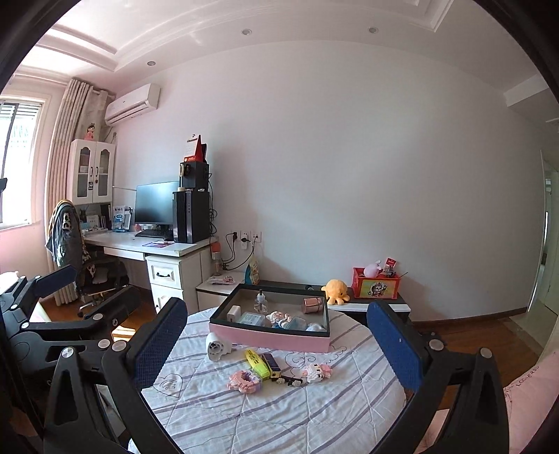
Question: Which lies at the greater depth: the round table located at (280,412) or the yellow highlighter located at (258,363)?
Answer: The yellow highlighter

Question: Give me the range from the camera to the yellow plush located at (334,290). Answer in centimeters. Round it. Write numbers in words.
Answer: One hundred thirty-one centimetres

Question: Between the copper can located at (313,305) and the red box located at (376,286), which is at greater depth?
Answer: The red box

